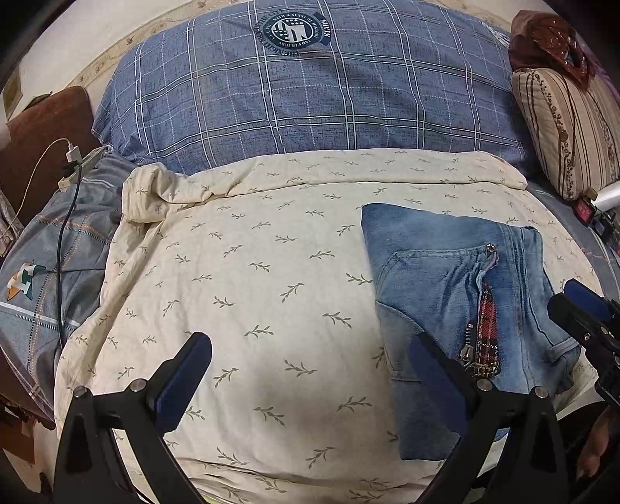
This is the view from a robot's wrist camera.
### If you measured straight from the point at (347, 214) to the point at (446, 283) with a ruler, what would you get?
17.3 centimeters

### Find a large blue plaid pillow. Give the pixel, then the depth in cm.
(310, 85), 36.6 centimeters

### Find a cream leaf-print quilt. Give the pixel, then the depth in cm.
(252, 271), 25.5 centimeters

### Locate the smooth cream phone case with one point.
No smooth cream phone case in this image

